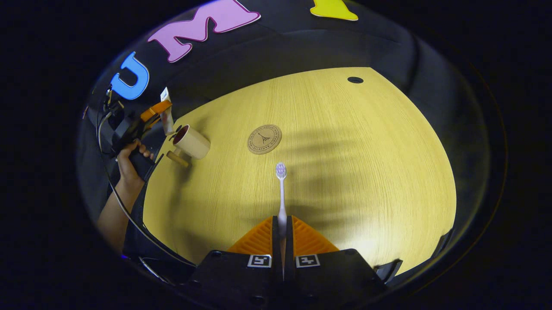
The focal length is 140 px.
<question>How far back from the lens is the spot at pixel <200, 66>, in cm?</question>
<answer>Somewhere near 35.0 centimetres.</answer>
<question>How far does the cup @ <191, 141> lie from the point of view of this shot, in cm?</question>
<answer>The cup @ <191, 141> sits about 32.7 centimetres away.</answer>
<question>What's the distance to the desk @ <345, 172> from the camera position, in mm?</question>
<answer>I'd say 230 millimetres.</answer>
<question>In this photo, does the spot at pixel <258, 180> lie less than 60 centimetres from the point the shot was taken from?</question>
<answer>Yes</answer>
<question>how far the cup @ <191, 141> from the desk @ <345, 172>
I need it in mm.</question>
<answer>Straight line: 380 millimetres.</answer>
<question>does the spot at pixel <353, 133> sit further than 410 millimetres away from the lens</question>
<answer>No</answer>
